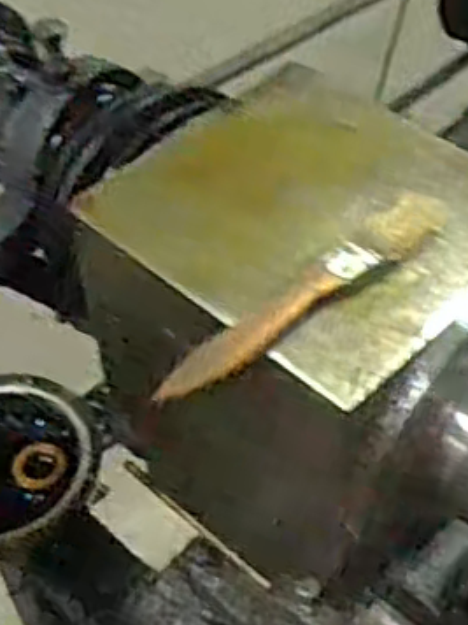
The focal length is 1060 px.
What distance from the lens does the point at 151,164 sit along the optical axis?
0.51 meters

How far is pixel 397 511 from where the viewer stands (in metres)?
0.57

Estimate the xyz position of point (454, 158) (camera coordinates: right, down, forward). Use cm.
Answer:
(10.8, -7.5, 51.4)

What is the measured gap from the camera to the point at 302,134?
0.54 meters

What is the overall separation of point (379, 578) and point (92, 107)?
0.31m

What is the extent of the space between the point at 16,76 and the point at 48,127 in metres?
0.05

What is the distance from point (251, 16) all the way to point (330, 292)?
67.5 centimetres

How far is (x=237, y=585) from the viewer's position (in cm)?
69.0

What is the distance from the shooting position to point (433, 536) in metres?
0.57

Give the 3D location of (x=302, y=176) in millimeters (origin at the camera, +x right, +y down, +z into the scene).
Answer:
(35, -68, 533)

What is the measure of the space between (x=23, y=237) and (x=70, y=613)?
0.872 feet

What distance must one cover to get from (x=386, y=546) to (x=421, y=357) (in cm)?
17.3

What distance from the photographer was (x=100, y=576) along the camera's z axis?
713 millimetres

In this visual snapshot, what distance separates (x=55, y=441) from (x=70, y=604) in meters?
0.11

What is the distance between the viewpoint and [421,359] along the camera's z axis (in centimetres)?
43.0

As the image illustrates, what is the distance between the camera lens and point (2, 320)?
86.0 centimetres

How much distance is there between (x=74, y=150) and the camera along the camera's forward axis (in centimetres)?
60.2

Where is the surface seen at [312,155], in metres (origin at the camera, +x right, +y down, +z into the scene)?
(0.040, -0.080, 0.537)
